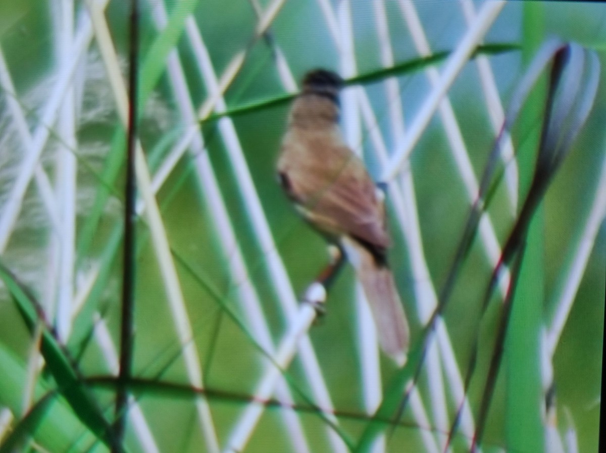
**Find the depth of the small brown bird located at (342, 200).**
0.61 meters

**What depth would a depth sensor at the camera report for the spot at pixel (97, 343)?**
0.59 meters

**How far is the spot at pixel (537, 204) from me, looking through this camera?**
0.62 meters

**From the camera, how far is the spot at pixel (601, 103)?**
0.63 meters

**Tell me the distance from the camera to the spot at pixel (288, 287).**
0.60 meters

**What distance separates the small brown bird located at (342, 200) from the spot at pixel (601, 103)?**
0.16 meters

